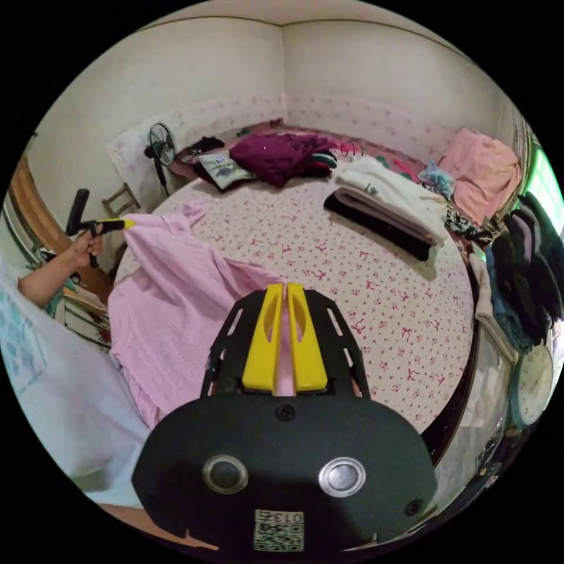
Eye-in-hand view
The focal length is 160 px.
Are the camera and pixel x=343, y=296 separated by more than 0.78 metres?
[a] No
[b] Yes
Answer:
[a] No
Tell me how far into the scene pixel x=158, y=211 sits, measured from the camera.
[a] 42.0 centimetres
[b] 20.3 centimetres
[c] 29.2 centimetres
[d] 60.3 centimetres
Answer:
[d] 60.3 centimetres
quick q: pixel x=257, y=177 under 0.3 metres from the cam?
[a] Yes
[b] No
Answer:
[b] No
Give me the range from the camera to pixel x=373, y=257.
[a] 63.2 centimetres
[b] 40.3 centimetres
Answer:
[b] 40.3 centimetres
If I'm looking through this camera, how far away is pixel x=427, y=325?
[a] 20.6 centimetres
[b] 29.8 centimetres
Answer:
[b] 29.8 centimetres
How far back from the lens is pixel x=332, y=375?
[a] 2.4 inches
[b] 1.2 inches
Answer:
[a] 2.4 inches
